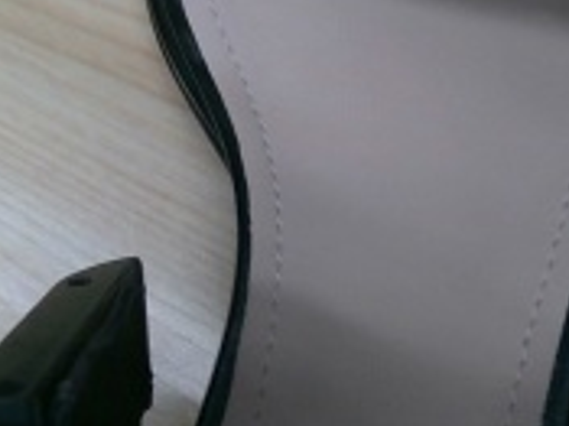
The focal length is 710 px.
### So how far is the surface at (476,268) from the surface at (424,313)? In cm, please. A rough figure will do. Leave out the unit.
1

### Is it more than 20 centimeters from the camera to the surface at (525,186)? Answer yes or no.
no

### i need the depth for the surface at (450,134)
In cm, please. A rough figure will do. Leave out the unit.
11

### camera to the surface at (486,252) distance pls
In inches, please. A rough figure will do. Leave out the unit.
4

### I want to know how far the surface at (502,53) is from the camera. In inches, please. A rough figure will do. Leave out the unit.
4

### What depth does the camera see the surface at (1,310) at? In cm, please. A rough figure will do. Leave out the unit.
14

